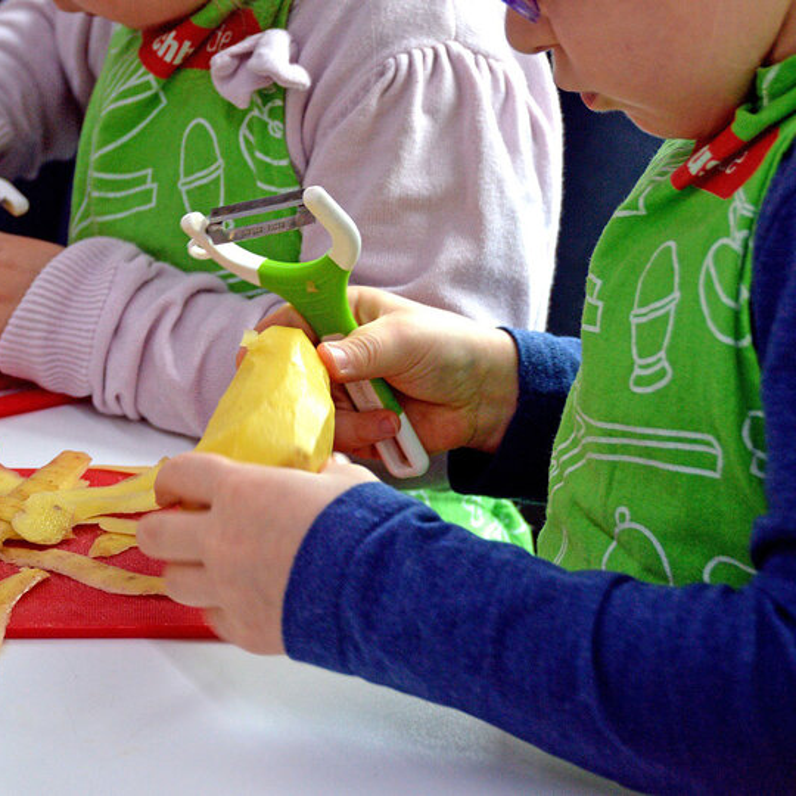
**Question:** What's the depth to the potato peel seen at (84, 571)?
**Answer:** ~743 mm

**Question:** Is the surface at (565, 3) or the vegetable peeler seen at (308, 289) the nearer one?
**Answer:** the surface at (565, 3)

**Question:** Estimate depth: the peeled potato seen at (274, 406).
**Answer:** ~701 mm

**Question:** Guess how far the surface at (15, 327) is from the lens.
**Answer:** ~927 mm

